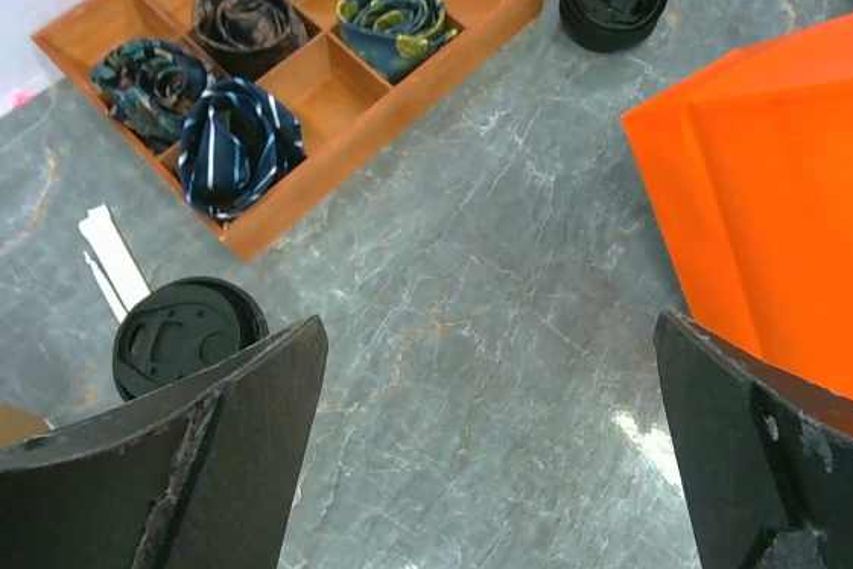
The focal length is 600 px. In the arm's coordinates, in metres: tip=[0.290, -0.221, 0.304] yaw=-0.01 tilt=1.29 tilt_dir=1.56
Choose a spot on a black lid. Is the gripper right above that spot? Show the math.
Black lid: pixel (198, 321)
Where the gripper would land: (500, 448)
Offset right in the picture ≈ -0.174 m
Offset up in the picture ≈ 0.060 m
Picture right, in the arm's axes = (cos(yaw), sin(yaw)) = (cos(-0.01), sin(-0.01)) = (1.000, -0.010)
Picture up, in the arm's axes = (-sin(yaw), cos(yaw)) = (0.010, 1.000)
Move = offset right * picture right + offset up * picture up = -0.174 * (1.000, -0.010) + 0.060 * (0.010, 1.000) = (-0.173, 0.062) m
Goal = tip + move = (0.290, -0.221) + (-0.173, 0.062) = (0.117, -0.159) m
Length of the move = sqrt((-0.173)^2 + 0.062^2) = 0.184 m
Lined up (within 0.02 m)? 0.184 >= 0.02, so no
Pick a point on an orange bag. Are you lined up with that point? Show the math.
Orange bag: pixel (806, 166)
Where the gripper would land: (500, 448)
Offset right in the picture ≈ 0.144 m
Offset up in the picture ≈ 0.103 m
Picture right, in the arm's axes = (cos(yaw), sin(yaw)) = (cos(-0.01), sin(-0.01)) = (1.000, -0.010)
Picture up, in the arm's axes = (-sin(yaw), cos(yaw)) = (0.010, 1.000)
Move = offset right * picture right + offset up * picture up = 0.144 * (1.000, -0.010) + 0.103 * (0.010, 1.000) = (0.145, 0.102) m
Goal = tip + move = (0.290, -0.221) + (0.145, 0.102) = (0.435, -0.119) m
Length of the move = sqrt(0.145^2 + 0.102^2) = 0.177 m
Lined up (within 0.02 m)? 0.177 >= 0.02, so no
